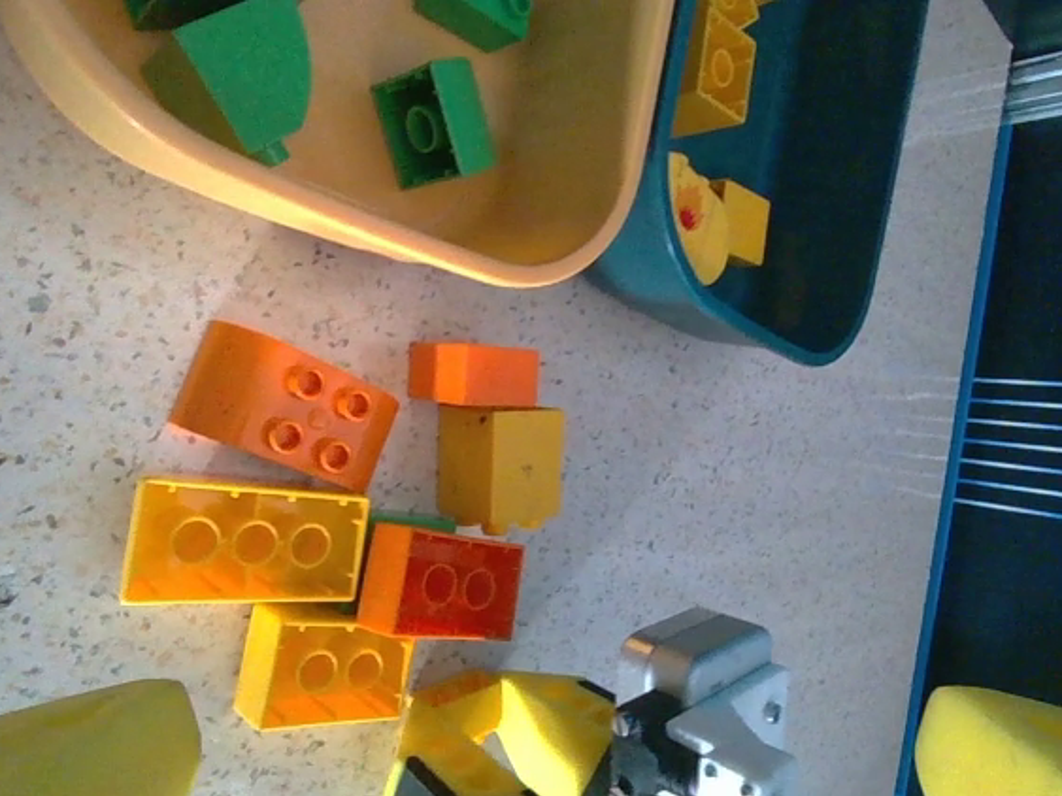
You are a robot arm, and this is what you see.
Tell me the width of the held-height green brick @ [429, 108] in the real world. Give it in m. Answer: 0.032 meters
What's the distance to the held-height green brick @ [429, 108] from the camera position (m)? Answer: 0.214 meters
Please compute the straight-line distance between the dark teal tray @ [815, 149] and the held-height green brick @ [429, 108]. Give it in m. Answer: 0.224 meters
